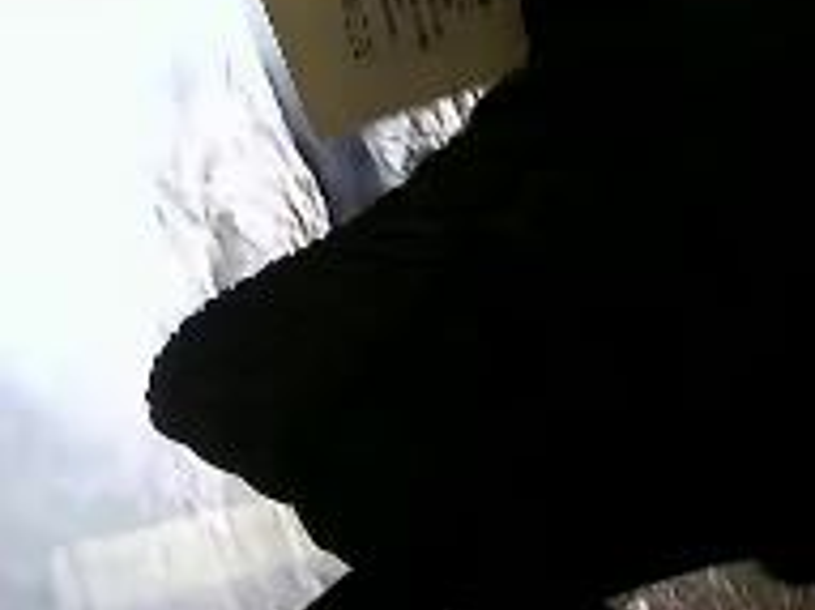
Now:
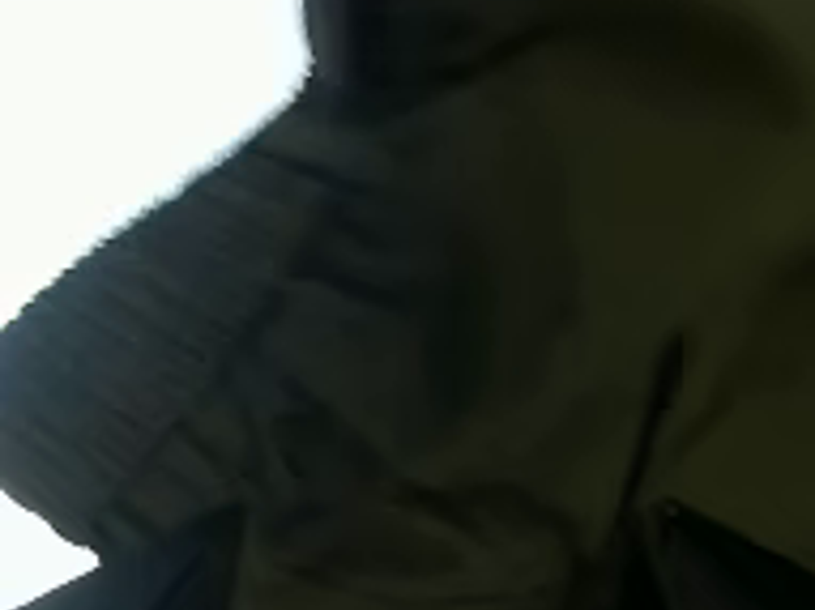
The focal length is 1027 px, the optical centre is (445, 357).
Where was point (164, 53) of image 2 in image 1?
[149, 533]
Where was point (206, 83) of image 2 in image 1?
[194, 545]
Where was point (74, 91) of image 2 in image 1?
[77, 594]
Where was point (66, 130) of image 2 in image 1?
out of view
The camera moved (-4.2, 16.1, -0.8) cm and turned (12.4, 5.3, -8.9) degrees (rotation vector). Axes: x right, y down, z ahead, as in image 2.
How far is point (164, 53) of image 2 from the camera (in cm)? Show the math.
Same point in image 1: (149, 533)
Lens distortion: small
Without the rotation = (149, 533) rotated by (-12.4, -5.3, 8.9) degrees = (-23, 722)
Disparity in y = 722 - 53 = 669 px
Pixels from centre = 722 - 357 = 365 px
Depth = (focal length * move down - pixels from centre * move ahead) / disparity = (1027 * 16.1 - 365 * (-0.8)) / 669 = (16534.7 - (-292)) / 669 = 16826.7 / 669 = 25.2 cm
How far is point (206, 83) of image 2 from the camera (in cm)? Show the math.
Same point in image 1: (194, 545)
Lens distortion: small
Without the rotation = (194, 545) rotated by (-12.4, -5.3, 8.9) degrees = (24, 743)
Disparity in y = 743 - 83 = 660 px
Pixels from centre = 743 - 357 = 386 px
Depth = (focal length * move down - pixels from centre * move ahead) / disparity = (1027 * 16.1 - 386 * (-0.8)) / 660 = (16534.7 - (-308.8)) / 660 = 16843.5 / 660 = 25.5 cm
